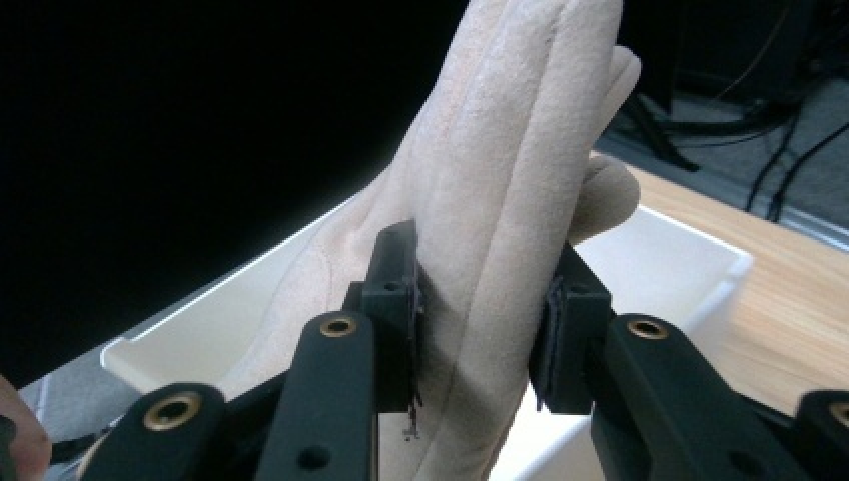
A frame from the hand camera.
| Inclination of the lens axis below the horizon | 42° |
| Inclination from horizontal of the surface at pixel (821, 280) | 0° |
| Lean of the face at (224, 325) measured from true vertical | 4° |
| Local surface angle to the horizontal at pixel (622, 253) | 86° |
